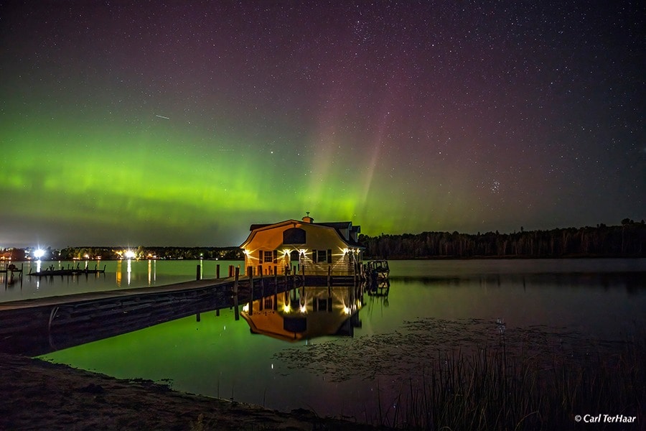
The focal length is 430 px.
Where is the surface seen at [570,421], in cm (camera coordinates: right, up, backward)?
(417, -347, -723)

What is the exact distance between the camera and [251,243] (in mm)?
44719

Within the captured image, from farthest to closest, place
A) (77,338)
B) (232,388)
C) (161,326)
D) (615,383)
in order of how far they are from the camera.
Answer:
(161,326) → (77,338) → (232,388) → (615,383)

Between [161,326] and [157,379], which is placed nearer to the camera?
[157,379]

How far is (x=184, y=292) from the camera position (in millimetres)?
27172

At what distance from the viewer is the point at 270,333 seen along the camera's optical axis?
62.4 ft

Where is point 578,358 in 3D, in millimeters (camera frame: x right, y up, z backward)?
(7949, -4426, -13312)

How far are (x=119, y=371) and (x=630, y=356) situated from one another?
15.4 metres

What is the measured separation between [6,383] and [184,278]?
203ft

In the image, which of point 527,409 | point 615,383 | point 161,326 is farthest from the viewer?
point 161,326

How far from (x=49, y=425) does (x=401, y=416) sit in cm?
626

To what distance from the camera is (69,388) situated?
8930mm

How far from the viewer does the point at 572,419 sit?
7.25 m

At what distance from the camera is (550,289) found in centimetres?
4022

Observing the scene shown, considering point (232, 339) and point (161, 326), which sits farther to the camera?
point (161, 326)

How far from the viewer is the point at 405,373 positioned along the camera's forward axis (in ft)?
38.5

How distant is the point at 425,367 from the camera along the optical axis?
12305mm

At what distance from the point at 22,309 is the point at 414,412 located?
15328mm

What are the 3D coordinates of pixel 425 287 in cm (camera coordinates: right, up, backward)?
(1055, -744, -4422)

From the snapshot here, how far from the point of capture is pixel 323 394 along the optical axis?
10.2 m

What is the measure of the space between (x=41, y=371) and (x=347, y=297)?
24985 mm

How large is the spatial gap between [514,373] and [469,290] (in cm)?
3322

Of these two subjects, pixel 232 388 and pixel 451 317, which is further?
pixel 451 317
